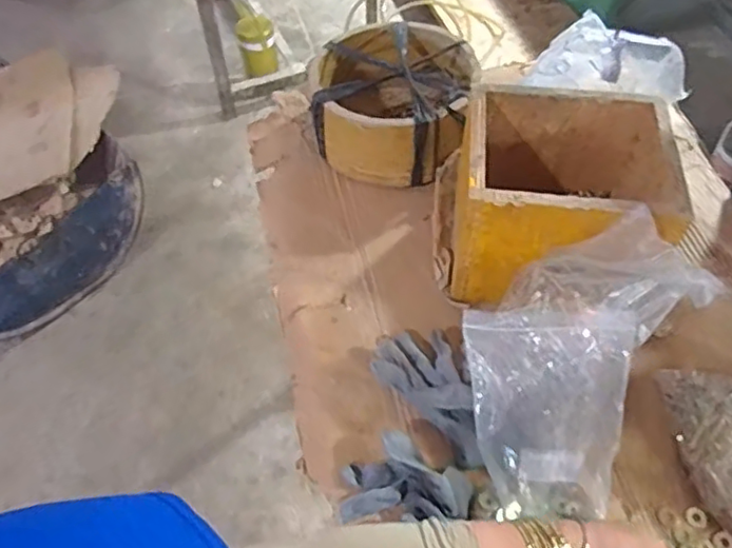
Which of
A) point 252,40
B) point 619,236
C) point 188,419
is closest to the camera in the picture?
point 619,236

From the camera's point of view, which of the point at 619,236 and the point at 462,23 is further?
the point at 462,23

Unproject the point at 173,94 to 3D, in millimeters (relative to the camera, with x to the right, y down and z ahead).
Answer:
(-723, -675, 2415)

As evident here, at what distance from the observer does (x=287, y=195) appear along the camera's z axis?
0.857m

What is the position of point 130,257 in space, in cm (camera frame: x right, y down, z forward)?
(-69.8, -4.8, 190.1)

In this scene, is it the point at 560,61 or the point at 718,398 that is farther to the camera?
the point at 560,61

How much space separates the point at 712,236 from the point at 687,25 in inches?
82.23

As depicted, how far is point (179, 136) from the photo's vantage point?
220.8 centimetres

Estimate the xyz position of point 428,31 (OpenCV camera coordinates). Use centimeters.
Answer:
(8.8, -34.2, 90.4)

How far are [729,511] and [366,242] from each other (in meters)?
0.476

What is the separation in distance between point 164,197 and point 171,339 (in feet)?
1.810

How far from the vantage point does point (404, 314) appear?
741mm

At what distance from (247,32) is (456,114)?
157.1 cm

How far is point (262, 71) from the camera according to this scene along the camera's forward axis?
7.228 ft

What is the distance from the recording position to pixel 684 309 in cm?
74.2

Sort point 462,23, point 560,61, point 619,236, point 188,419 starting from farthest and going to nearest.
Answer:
point 462,23
point 188,419
point 560,61
point 619,236

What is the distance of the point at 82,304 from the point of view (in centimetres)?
180.0

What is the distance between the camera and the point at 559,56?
0.861m

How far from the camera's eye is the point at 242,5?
7.382 ft

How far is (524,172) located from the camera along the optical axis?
79.8cm

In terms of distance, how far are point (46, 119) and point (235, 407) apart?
1.047 metres

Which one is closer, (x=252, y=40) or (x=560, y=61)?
(x=560, y=61)

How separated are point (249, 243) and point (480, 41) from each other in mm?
1158
